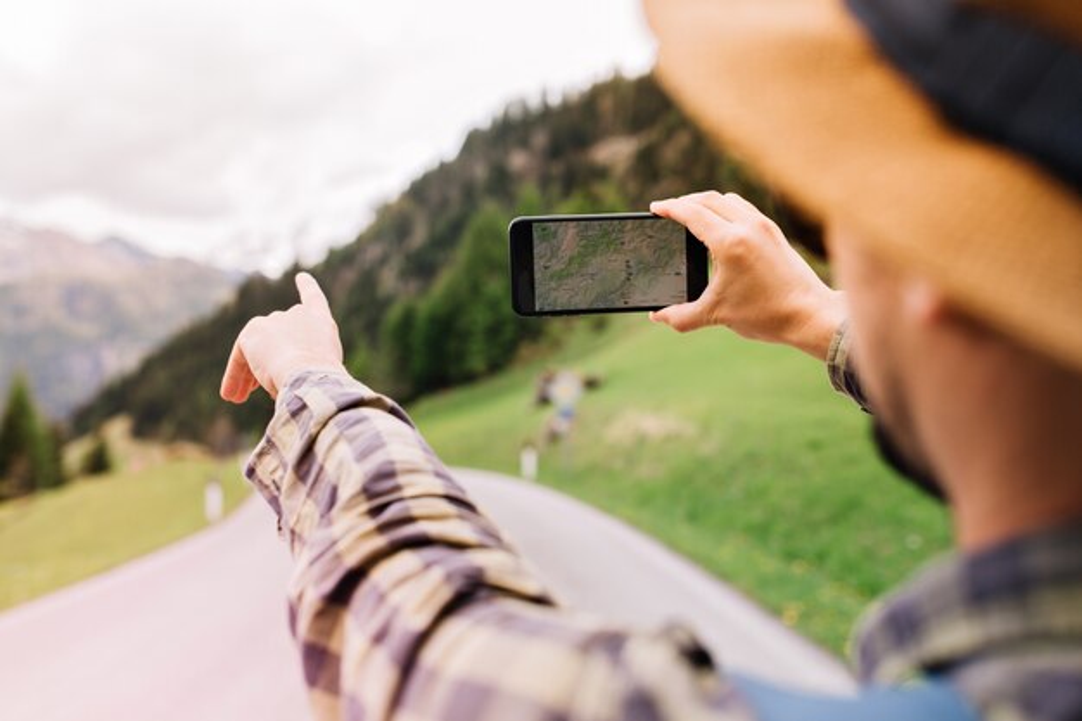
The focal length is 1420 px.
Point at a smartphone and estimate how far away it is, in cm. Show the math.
Location: (604, 263)
Endpoints: (512, 265), (706, 263)
Apparent size = sqrt((706 - 512)**2 + (265 - 263)**2) = 194 px
True size ~ 13.6 cm
Depth = focal length * true size / apparent size = 1420 * 13.6 / 194 = 99.5 cm
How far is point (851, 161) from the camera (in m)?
0.620
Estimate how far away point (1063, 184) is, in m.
0.598
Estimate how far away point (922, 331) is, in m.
0.620
